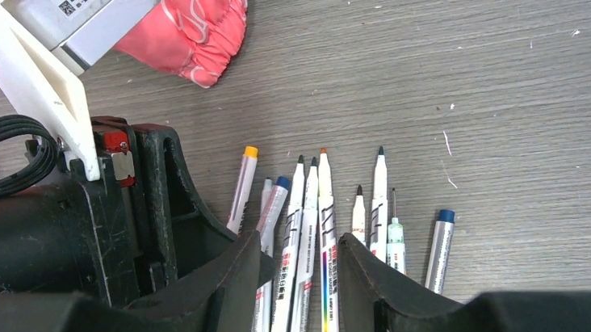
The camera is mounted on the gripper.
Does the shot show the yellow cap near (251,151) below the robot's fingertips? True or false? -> False
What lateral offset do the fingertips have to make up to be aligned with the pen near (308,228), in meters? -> Right by 0.007 m
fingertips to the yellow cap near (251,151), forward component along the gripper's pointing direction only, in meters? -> 0.098 m
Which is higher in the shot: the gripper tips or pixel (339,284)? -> The gripper tips
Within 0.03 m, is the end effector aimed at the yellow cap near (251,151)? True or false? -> False
